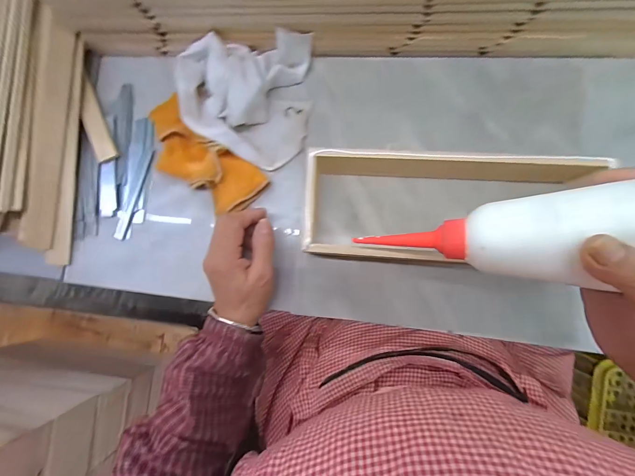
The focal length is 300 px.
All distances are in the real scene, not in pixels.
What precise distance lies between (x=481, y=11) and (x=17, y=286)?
162.5 cm

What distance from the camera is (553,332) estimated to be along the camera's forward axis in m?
0.321

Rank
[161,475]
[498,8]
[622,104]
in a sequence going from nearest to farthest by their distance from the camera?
[161,475] → [498,8] → [622,104]

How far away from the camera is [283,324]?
406 mm

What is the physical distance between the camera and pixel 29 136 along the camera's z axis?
1.115 feet

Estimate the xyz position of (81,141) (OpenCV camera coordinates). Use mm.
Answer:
(-289, -119, 362)

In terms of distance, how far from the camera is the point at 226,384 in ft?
0.943

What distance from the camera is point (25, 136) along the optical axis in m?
0.338

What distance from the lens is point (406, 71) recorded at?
1.108 ft

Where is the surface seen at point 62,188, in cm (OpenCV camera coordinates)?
(-30.6, -6.0, 35.4)

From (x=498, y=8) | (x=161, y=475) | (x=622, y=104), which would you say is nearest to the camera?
(x=161, y=475)

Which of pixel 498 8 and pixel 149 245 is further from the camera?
pixel 149 245

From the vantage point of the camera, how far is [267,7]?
299 mm

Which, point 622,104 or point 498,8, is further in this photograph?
point 622,104

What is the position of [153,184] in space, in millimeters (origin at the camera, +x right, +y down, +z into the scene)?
(-202, -67, 365)

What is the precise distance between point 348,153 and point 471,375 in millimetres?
268

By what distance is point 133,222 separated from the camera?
36.1cm

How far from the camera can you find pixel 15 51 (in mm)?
335

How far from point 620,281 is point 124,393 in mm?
585

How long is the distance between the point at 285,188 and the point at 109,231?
22.4 cm

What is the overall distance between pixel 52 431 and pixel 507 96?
65.0 centimetres

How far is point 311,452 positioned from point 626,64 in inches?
19.77

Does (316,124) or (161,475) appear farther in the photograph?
(316,124)
